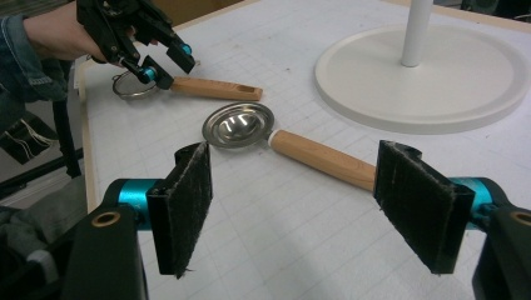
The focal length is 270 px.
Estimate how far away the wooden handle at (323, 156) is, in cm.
22.1
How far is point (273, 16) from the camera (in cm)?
51.0
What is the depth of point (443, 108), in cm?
24.2
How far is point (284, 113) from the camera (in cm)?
29.5
